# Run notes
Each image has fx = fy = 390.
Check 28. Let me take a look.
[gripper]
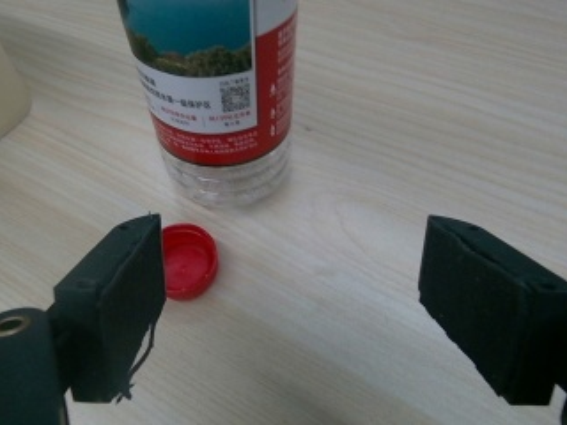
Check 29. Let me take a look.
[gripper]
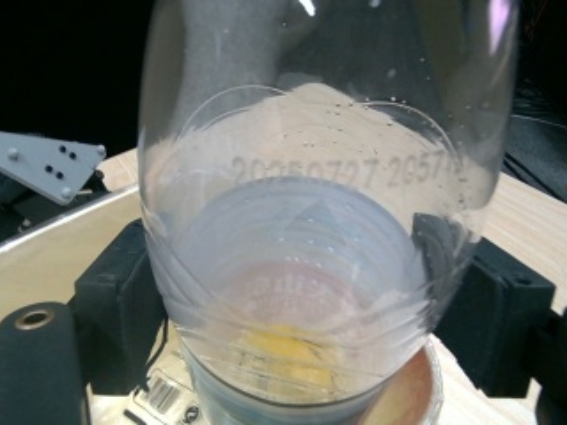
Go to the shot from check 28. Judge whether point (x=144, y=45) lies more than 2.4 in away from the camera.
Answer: Yes.
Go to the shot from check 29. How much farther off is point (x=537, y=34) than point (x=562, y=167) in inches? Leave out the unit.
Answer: 10
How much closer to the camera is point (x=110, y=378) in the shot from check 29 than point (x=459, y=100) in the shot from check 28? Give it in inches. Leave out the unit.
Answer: 6
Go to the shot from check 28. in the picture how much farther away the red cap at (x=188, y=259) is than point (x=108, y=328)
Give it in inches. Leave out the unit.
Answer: 4
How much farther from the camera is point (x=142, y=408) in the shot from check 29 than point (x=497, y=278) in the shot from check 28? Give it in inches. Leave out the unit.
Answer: 7
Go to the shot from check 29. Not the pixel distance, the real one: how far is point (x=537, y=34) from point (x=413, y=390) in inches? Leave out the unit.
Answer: 85
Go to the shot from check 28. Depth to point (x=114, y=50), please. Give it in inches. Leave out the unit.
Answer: 10
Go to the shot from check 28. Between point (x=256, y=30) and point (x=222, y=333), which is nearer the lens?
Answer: point (x=256, y=30)
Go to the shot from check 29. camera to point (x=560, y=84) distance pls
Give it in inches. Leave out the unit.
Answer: 67
